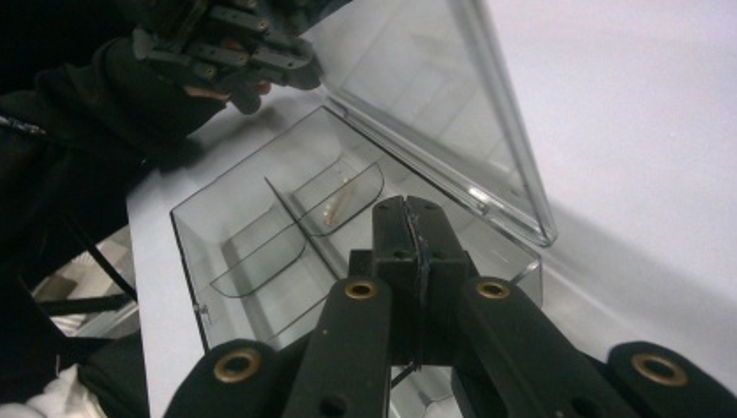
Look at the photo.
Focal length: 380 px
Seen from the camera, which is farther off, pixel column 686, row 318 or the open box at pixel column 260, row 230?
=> the open box at pixel column 260, row 230
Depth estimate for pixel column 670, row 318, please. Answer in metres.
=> 0.144 meters
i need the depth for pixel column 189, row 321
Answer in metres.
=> 0.236 meters
